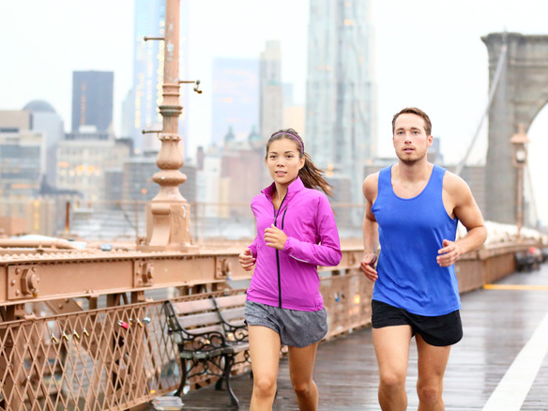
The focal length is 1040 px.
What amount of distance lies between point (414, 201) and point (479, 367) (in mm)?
5921

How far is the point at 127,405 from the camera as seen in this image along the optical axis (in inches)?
308

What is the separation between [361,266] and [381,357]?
50 centimetres

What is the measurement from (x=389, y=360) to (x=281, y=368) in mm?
5513

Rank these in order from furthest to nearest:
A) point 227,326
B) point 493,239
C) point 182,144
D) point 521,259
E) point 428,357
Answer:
point 521,259 → point 493,239 → point 182,144 → point 227,326 → point 428,357

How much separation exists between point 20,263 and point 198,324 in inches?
95.9

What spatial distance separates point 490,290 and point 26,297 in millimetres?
21845

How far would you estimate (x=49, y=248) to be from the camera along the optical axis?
11999 millimetres

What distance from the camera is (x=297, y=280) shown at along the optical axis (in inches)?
218

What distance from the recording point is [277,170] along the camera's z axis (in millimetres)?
5579

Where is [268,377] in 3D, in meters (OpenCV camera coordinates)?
(-0.03, 0.89, 5.38)

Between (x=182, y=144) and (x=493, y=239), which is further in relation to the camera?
(x=493, y=239)

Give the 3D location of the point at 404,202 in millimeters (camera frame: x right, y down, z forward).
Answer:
(676, -17, 5343)

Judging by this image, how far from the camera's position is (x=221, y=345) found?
8534 mm

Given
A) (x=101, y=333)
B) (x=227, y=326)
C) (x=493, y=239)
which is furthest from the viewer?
(x=493, y=239)

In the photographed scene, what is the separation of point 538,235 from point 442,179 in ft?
217

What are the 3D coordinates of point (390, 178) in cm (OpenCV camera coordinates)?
(62, -14, 552)

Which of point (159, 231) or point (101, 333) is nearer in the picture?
point (101, 333)

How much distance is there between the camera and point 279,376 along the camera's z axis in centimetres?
1002

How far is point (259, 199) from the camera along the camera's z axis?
5.73 metres

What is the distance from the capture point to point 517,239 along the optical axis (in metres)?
45.4

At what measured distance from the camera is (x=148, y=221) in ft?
37.4

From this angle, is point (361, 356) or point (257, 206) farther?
point (361, 356)
